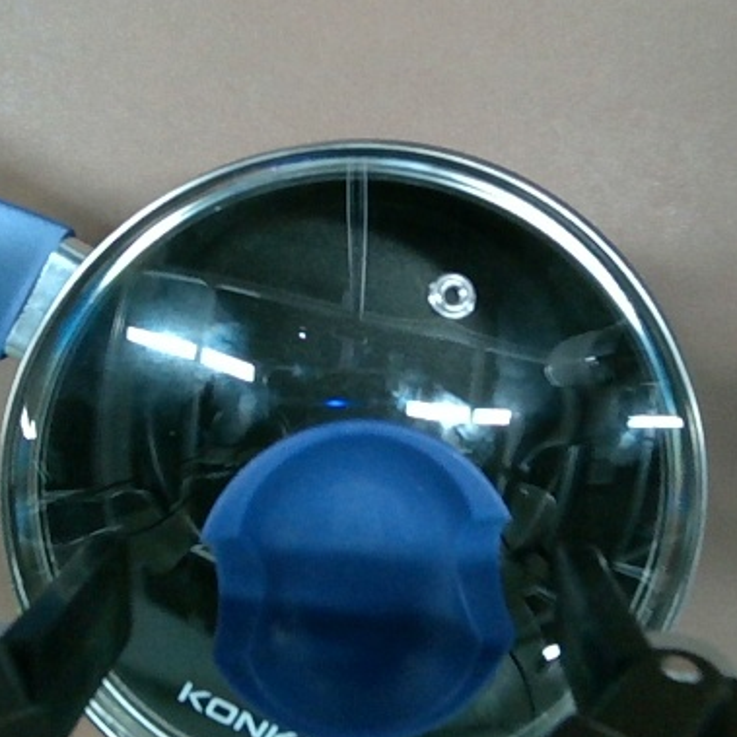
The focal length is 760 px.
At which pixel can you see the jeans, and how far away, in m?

not found

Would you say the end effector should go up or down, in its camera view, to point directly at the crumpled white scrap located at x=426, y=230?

not found

